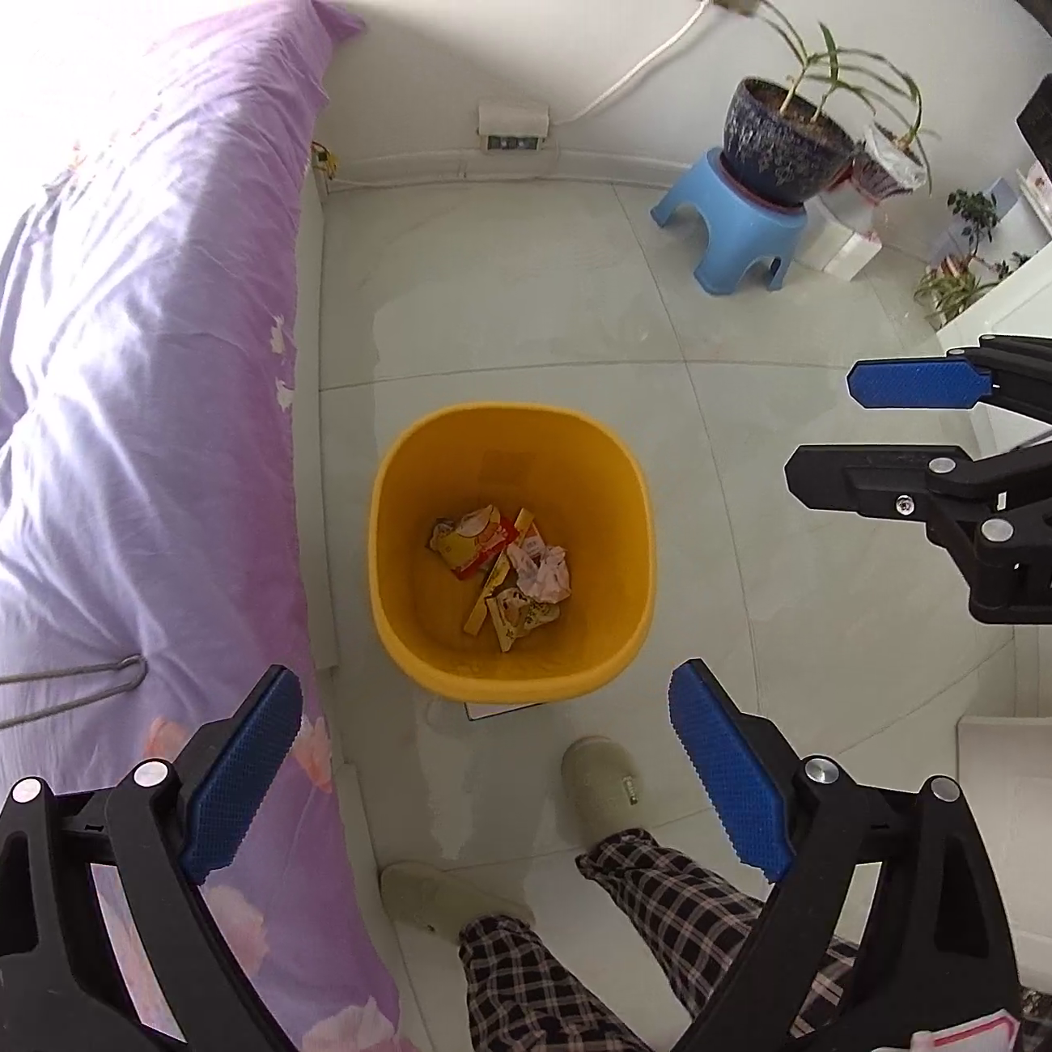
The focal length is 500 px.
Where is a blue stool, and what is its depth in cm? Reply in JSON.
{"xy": [752, 231], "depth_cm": 71.2}
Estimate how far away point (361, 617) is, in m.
0.697
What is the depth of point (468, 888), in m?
0.605
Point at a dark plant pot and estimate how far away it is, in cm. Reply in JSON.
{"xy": [787, 159], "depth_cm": 53.8}
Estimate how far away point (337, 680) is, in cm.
67.4
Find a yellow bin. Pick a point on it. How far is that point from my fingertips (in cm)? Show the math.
Where the fingertips would meet: pixel (485, 662), depth ≈ 13.1 cm
Yellow bin: pixel (562, 465), depth ≈ 44.9 cm
Ahead = object depth − fingertip depth = 44.9 − 13.1 = 31.8 cm
Right of the fingertips ≈ 7.0 cm
Down from the fingertips ≈ -9.6 cm
Total distance = √(ahead² + right² + down²) = √(31.8² + 7.0² + (-9.6)²) = 33.9 cm
